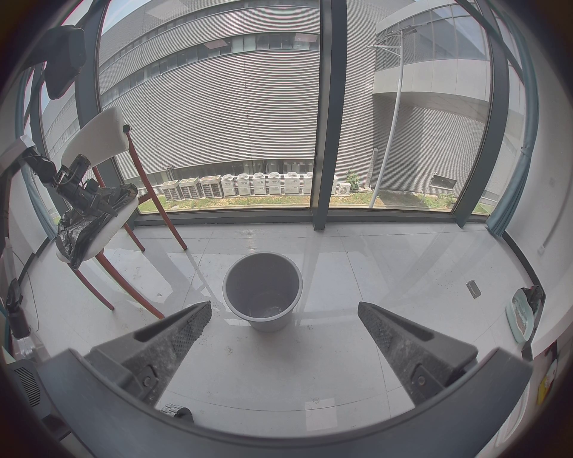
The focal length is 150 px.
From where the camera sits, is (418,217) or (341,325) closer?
(341,325)

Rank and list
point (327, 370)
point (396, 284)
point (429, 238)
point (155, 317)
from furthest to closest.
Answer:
point (429, 238), point (396, 284), point (155, 317), point (327, 370)

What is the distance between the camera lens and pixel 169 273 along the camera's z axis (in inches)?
26.61

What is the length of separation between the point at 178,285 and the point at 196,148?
2.413 feet

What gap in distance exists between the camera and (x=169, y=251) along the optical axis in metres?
0.784

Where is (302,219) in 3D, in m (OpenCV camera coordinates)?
(0.105, -0.063, 0.965)

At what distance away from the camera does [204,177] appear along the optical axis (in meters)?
0.858

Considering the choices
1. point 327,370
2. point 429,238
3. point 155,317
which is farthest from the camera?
point 429,238

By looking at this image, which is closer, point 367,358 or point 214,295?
point 367,358

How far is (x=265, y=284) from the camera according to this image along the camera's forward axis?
1.839ft

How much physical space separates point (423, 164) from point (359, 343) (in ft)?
3.762

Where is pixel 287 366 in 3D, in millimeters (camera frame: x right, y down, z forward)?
(5, 454, 413)

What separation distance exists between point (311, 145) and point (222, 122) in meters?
0.490

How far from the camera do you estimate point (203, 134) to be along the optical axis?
70.1cm

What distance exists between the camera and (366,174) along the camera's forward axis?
0.871 meters

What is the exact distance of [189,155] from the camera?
2.514 ft

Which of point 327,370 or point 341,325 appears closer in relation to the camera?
point 327,370

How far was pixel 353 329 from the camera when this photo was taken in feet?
1.639

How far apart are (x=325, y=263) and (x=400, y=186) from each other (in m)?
0.780

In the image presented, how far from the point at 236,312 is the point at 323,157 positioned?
0.670 m

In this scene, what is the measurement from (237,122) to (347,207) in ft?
2.766

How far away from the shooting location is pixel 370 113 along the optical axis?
2.103 ft

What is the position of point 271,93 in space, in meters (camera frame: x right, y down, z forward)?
(-0.068, -0.661, 0.600)
